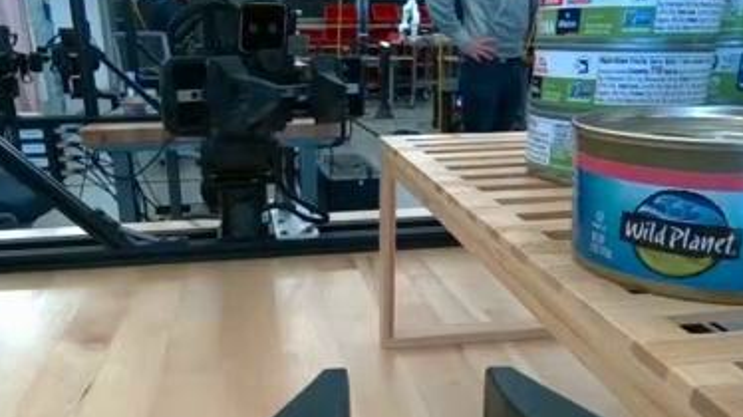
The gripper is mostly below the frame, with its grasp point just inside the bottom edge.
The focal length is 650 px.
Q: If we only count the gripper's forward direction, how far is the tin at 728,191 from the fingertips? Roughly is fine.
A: About 7 centimeters, forward only.
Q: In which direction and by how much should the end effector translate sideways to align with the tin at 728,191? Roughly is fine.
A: Something like 8 centimeters right.
